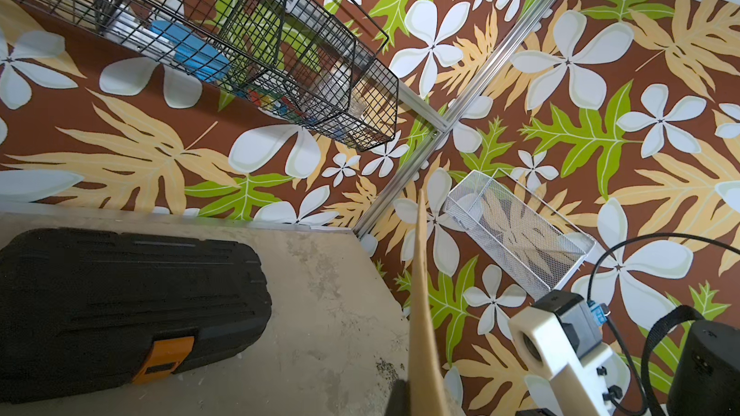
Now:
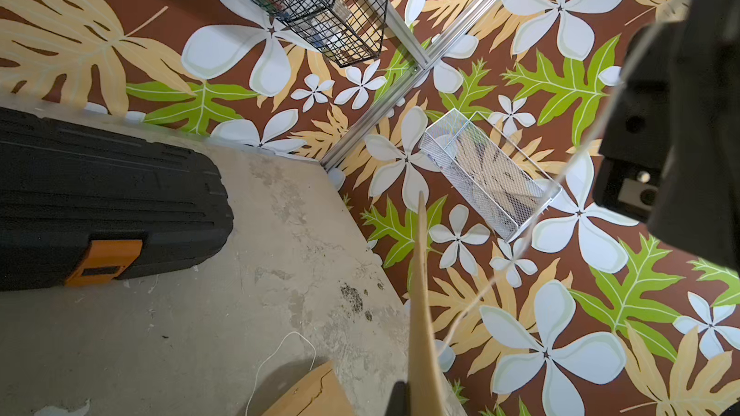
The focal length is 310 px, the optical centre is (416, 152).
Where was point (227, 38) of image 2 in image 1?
[265, 137]
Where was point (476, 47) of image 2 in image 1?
[491, 106]
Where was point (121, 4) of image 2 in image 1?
[182, 126]
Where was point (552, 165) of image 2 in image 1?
[581, 217]
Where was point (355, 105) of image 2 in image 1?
[381, 174]
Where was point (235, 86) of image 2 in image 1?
[273, 175]
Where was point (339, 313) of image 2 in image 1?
[375, 393]
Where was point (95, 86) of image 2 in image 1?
[161, 193]
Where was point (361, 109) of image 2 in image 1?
[387, 176]
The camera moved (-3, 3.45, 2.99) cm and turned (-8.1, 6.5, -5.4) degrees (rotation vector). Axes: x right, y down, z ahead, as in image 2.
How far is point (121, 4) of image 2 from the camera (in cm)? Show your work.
Same point in image 1: (182, 126)
Lens distortion: small, but non-square pixels can throw off triangulation
Depth by eye ~ 36.0 cm
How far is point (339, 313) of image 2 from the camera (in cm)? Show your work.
Same point in image 1: (375, 393)
Lens distortion: small, but non-square pixels can throw off triangulation
Depth by eye ~ 49.7 cm
